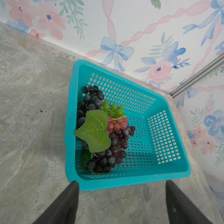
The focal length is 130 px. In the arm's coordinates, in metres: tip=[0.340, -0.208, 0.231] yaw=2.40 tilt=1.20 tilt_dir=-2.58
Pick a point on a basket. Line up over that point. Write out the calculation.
Basket: at (159, 124)
Where the gripper would land: (57, 203)
Offset right in the image ~ 0.271 m
Offset up in the image ~ 0.234 m
Image right, in the arm's axes = (cos(yaw), sin(yaw)) = (cos(2.40), sin(2.40)) = (-0.737, 0.675)
Image up, in the arm's axes = (-sin(yaw), cos(yaw)) = (-0.675, -0.737)
Move = offset right * image right + offset up * image up = 0.271 * (-0.737, 0.675) + 0.234 * (-0.675, -0.737) = (-0.358, 0.010) m
Target = tip + move = (0.340, -0.208) + (-0.358, 0.010) = (-0.018, -0.198) m
Length of the move = sqrt((-0.358)**2 + 0.010**2) = 0.358 m
Lined up before the move (within 0.02 m)? 0.358 >= 0.02, so no
